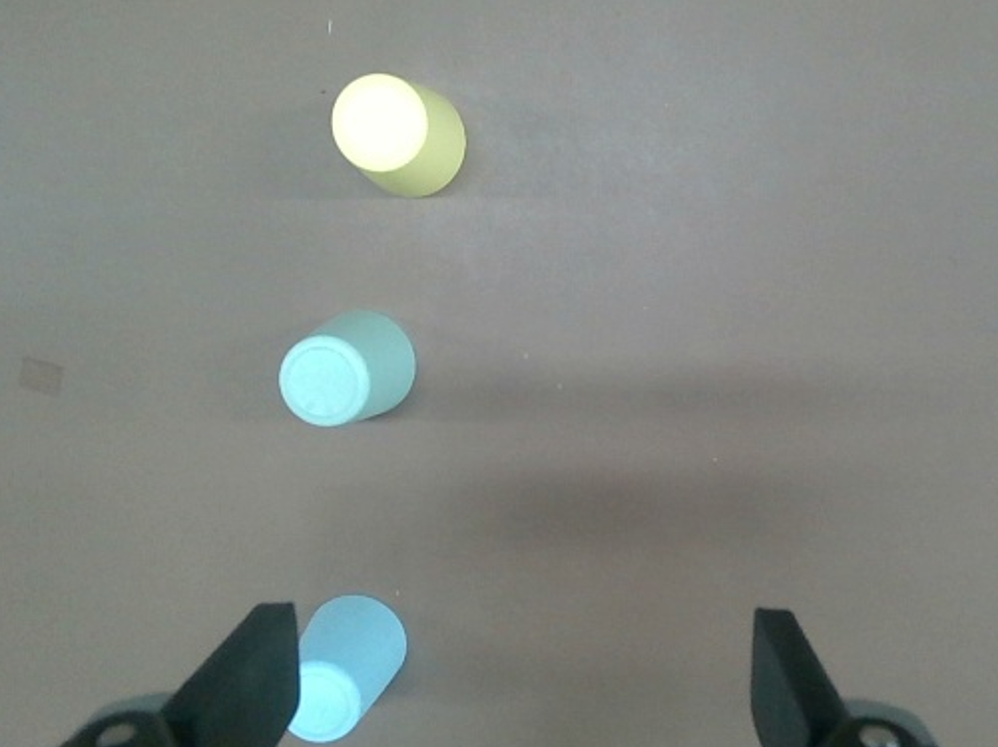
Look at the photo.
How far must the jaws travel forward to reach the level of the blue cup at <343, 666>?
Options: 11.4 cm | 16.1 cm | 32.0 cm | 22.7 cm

32.0 cm

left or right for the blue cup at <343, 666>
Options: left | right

left

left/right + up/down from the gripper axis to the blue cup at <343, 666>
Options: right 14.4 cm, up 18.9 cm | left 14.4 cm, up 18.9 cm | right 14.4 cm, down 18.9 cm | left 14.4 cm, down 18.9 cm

left 14.4 cm, down 18.9 cm

